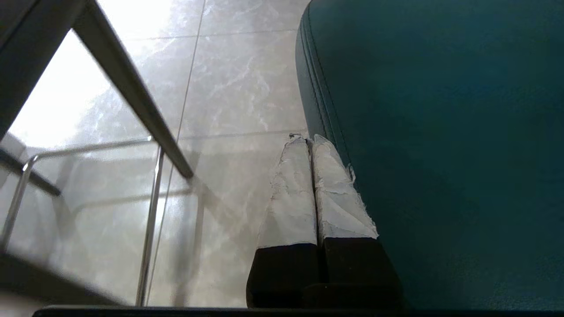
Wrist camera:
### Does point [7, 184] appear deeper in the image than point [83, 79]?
no

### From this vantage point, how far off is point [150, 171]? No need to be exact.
88 centimetres

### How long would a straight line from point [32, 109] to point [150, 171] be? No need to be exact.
60 centimetres

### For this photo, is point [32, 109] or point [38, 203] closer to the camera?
point [38, 203]

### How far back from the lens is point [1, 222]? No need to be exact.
79 centimetres

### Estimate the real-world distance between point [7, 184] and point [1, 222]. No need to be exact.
14 centimetres

